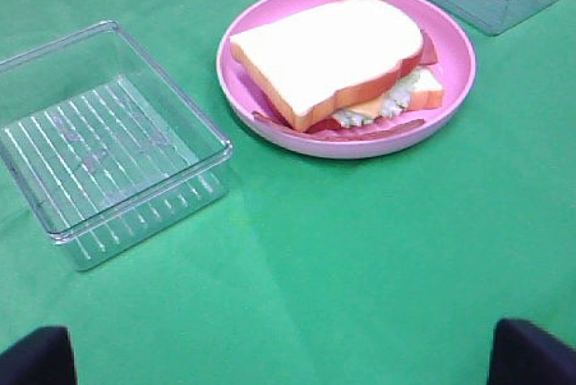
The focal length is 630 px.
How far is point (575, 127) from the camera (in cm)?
50.0
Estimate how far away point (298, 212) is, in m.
0.45
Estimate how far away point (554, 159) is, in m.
0.48
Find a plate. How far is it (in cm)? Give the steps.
Location: (379, 138)
Opposite edges: (217, 69), (475, 69)
Size in the image = 475 - 217 = 258 px
Actual size ≈ 20.6 cm
Depth = focal length × actual size / size in the image = 630 × 20.6 / 258 = 50.3 cm
